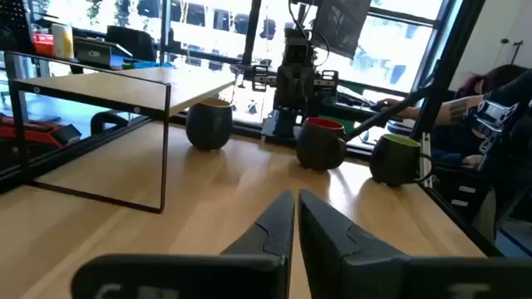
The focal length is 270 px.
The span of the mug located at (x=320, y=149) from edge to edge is 11 cm.
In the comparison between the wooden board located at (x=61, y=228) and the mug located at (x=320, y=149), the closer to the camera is the wooden board.
